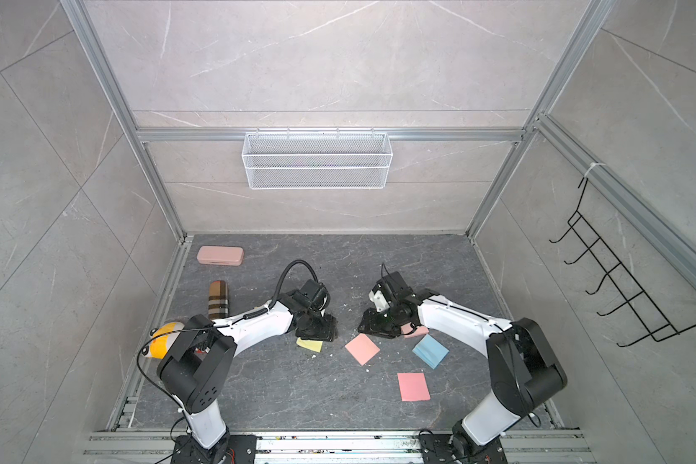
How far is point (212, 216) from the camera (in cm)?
120.7
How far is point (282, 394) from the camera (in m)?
0.843
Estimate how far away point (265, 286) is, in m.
1.073
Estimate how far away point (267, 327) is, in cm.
58.8
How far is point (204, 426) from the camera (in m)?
0.579
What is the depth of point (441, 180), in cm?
108.7
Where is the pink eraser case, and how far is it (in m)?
(232, 256), 1.132 m
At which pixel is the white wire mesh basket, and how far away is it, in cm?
(338, 164), 90.2 cm
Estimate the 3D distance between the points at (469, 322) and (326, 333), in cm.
35.5
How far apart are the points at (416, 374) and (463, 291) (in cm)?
36.6
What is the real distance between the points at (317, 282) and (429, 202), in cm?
66.4
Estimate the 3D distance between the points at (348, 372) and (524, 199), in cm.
78.6
